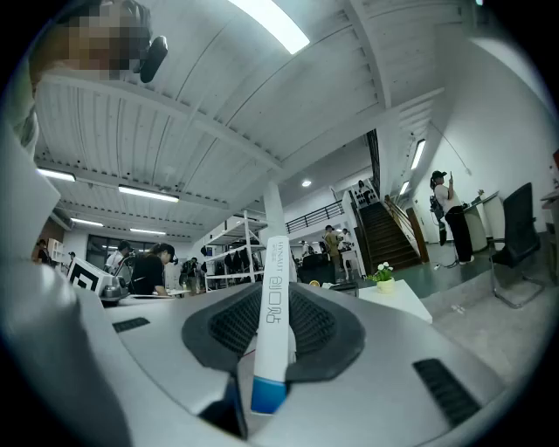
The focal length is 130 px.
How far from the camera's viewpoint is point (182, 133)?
1.445 meters

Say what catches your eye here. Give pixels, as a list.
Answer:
- box [272, 308]

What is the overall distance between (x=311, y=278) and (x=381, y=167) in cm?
387.8

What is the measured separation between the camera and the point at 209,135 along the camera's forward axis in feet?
5.353

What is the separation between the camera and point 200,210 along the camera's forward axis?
11.996 ft

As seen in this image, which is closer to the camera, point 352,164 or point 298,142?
point 298,142

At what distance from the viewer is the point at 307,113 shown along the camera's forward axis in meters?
1.577

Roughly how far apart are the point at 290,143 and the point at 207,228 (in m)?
4.287

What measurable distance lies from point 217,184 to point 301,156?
74.18 inches

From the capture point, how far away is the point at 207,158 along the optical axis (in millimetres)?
2016

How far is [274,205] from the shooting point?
8.019 feet

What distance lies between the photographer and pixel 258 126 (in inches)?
65.97

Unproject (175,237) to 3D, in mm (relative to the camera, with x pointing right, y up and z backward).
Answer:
(-4721, -818, -5233)

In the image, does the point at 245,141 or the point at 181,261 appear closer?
the point at 245,141

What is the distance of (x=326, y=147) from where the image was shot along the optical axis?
192.9 cm

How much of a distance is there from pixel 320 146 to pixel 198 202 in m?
2.961

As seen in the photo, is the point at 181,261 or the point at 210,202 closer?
the point at 210,202

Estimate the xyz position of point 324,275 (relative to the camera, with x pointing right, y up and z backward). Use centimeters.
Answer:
(63.9, -75.3, -167.0)
